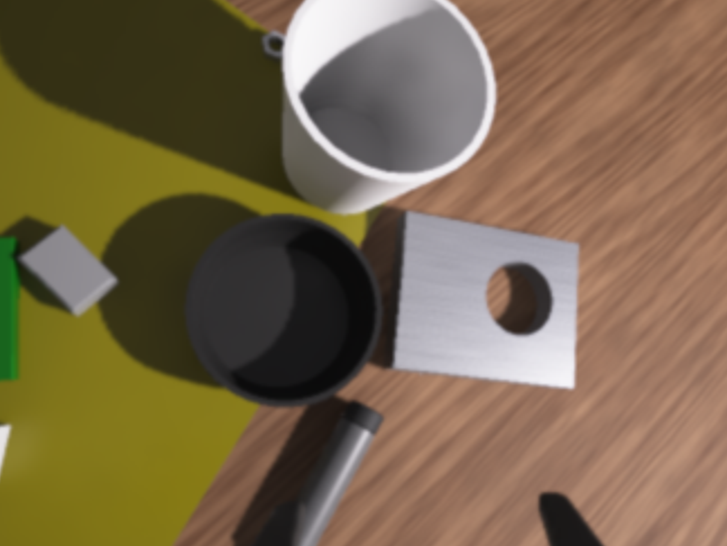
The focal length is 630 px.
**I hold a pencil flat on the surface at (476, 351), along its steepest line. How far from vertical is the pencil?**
90 deg

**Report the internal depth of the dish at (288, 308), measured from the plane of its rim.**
2.9 centimeters

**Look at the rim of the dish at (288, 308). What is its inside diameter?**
8.1 centimeters

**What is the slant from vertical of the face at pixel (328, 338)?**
89 deg

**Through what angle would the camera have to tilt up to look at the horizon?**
72 deg

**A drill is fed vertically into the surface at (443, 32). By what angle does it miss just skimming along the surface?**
8 deg

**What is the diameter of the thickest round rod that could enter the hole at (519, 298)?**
4.0 centimeters

